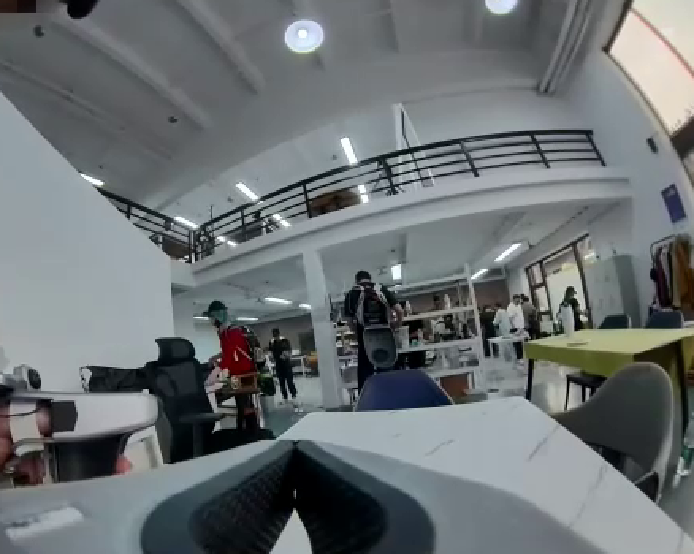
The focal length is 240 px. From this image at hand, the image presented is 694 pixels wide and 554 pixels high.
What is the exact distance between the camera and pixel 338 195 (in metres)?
3.91

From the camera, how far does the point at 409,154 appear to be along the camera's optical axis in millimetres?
3962

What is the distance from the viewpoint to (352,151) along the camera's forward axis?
5603mm

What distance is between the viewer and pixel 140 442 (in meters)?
0.74

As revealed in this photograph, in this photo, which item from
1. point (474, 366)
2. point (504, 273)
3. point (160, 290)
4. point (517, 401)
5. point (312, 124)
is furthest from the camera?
point (504, 273)

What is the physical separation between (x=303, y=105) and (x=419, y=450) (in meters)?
5.28

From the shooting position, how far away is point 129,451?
2.191 ft

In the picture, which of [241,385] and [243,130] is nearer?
[241,385]

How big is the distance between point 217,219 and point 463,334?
4.42 metres

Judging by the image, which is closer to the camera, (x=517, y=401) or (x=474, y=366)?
(x=517, y=401)

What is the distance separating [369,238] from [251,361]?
2.32m

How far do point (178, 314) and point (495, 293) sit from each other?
275.54 inches

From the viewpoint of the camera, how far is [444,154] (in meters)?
3.57

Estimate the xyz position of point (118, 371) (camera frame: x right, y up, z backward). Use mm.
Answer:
(-1276, -486, -893)

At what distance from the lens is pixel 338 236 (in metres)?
3.39

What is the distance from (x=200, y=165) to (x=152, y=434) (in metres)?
5.33

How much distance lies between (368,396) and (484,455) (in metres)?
0.65

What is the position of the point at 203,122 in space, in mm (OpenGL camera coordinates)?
(-2721, 3311, -4062)

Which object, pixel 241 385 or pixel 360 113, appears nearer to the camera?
pixel 241 385

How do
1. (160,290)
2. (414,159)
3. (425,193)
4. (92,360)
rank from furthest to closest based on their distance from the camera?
1. (414,159)
2. (425,193)
3. (160,290)
4. (92,360)

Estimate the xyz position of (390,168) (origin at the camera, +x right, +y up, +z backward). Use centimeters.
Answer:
(68.9, 165.6, -365.6)

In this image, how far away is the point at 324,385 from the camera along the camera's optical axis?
9.567 ft

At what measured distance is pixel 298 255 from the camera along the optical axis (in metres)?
3.48
